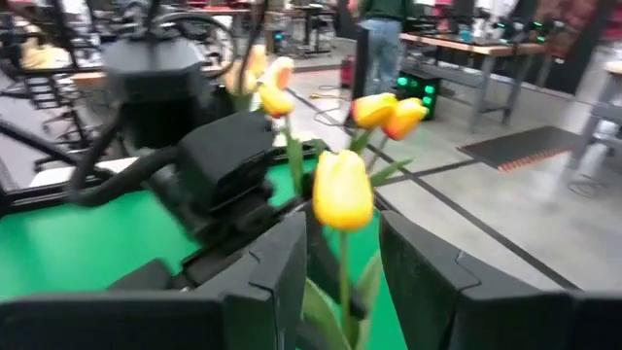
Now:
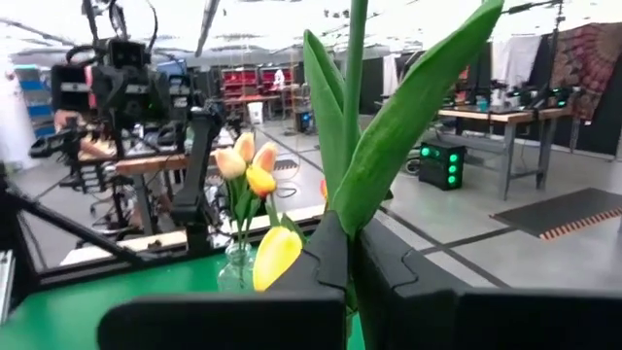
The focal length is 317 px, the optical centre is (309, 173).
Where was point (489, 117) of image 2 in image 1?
[470, 48]
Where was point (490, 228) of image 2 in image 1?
[455, 160]
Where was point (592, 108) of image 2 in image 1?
[567, 46]
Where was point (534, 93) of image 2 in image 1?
[517, 26]
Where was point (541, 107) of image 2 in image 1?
[522, 41]
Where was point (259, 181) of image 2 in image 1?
[274, 101]
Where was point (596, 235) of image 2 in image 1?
[546, 169]
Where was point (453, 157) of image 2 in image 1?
[428, 89]
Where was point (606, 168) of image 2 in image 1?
[566, 107]
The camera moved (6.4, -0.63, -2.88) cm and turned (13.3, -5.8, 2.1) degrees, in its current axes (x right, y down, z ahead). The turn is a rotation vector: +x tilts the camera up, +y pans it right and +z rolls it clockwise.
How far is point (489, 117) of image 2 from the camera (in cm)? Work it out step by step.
Same point in image 1: (470, 48)
Lens distortion: small
With the camera's turn undone = (470, 48) rotated by (-13.3, 5.8, -2.1) degrees = (497, 117)
Shift in x = 497 - 489 = 8 px, too small to triangulate
Depth ≈ 290.1 cm
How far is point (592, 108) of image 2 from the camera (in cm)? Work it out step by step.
Same point in image 1: (567, 46)
Lens distortion: small
With the camera's turn undone = (567, 46) rotated by (-13.3, 5.8, -2.1) degrees = (600, 108)
Shift in x = 600 - 592 = 8 px, too small to triangulate
Depth ≈ 392.5 cm
